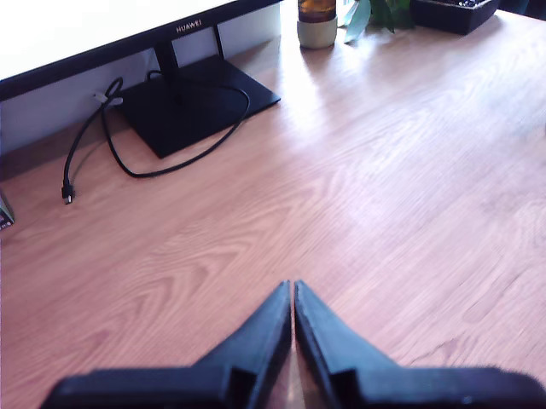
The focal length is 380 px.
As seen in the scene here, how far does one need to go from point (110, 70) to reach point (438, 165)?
0.431m

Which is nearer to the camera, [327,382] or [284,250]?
[327,382]

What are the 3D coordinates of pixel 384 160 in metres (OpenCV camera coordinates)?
(0.115, -0.053, 0.420)

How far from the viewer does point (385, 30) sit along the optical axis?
0.636 metres

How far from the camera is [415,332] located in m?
0.284

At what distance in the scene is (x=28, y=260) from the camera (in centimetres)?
36.2

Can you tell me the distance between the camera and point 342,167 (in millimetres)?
419

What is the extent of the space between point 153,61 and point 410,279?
17.96 inches

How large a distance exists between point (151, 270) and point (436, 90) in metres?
0.411

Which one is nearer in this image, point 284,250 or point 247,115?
point 284,250

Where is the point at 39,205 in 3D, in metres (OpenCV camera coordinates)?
(-0.255, -0.004, 0.414)

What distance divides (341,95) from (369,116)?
0.062 m

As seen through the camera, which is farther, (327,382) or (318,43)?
(318,43)

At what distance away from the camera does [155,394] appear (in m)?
0.054

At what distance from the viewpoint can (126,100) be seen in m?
0.533

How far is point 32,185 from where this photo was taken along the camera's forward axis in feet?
1.436

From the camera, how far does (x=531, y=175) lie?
386mm
